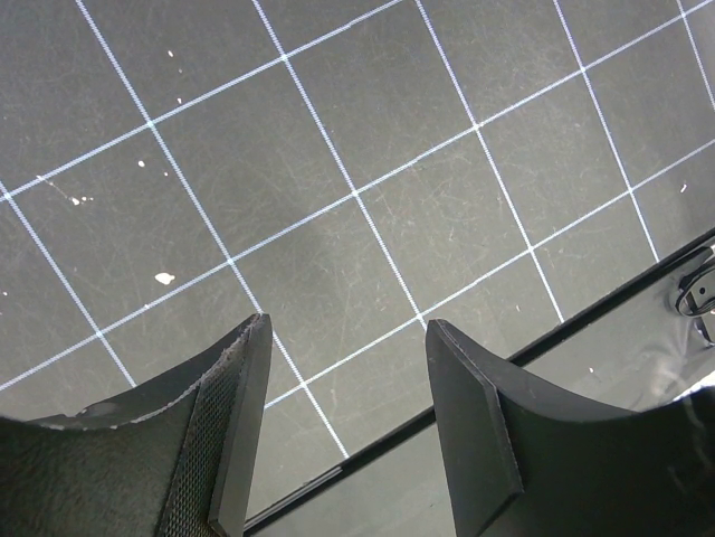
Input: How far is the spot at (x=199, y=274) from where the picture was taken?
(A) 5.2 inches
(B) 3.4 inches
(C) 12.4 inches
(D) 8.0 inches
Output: C
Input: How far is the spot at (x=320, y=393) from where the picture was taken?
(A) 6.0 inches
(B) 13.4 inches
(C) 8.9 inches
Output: B
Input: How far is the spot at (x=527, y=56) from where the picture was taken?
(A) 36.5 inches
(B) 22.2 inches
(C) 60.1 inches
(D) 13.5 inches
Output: D
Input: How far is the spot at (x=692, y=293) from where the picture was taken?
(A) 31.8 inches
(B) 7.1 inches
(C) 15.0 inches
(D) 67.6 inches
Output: C
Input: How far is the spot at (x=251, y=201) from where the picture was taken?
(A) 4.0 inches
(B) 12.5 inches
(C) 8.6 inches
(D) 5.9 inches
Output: B
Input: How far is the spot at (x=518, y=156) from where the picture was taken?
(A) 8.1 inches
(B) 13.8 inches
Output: B
